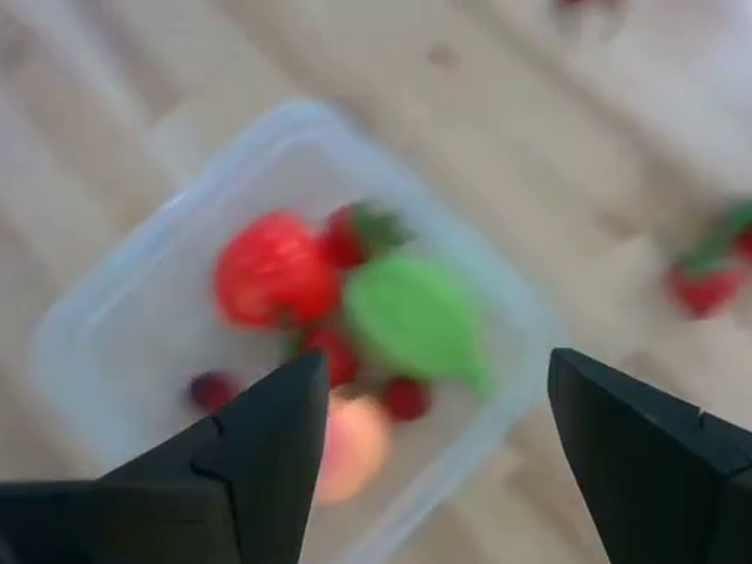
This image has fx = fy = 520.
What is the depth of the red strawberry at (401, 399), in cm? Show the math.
True size ≈ 2.3 cm
Edges: (383, 399), (430, 399)
Size in pixels = 430 - 383 = 47 px
Depth = focal length · true size / size in pixels = 520 · 2.3 / 47 = 25.4 cm
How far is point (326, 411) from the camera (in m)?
0.100
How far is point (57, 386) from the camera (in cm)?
27.1
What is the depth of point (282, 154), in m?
0.301
